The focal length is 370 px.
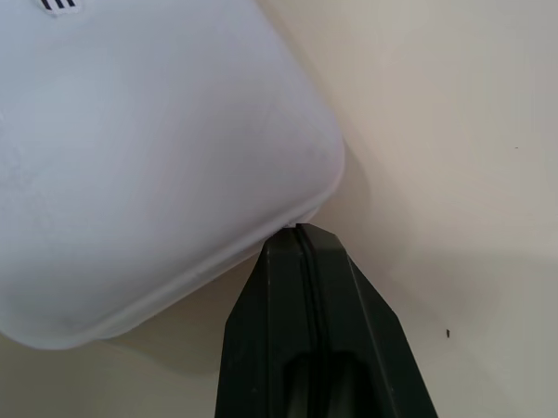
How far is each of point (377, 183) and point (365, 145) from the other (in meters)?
0.01

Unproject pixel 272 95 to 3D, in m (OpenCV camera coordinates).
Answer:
(-0.002, -0.027, 0.086)

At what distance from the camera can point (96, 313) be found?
0.238ft

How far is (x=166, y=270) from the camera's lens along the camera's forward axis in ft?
0.25

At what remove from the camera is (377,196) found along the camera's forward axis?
0.10 m

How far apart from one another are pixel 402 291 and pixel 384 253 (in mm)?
11

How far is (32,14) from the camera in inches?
3.27

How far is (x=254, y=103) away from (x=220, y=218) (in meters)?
0.03

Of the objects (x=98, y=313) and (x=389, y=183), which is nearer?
(x=98, y=313)

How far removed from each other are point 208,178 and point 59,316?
1.61 inches

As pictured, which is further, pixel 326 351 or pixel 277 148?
pixel 277 148

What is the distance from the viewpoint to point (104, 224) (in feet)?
0.24

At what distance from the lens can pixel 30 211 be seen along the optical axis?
0.241ft

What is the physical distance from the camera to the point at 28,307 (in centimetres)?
7.0

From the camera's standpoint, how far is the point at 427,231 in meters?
0.10

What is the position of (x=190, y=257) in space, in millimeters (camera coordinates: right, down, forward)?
(-19, 10, 76)

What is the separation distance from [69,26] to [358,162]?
8.1 cm

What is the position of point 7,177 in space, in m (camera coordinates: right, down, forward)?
(-0.057, -0.007, 0.074)

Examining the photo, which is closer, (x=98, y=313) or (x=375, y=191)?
(x=98, y=313)

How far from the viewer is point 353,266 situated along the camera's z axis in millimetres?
74
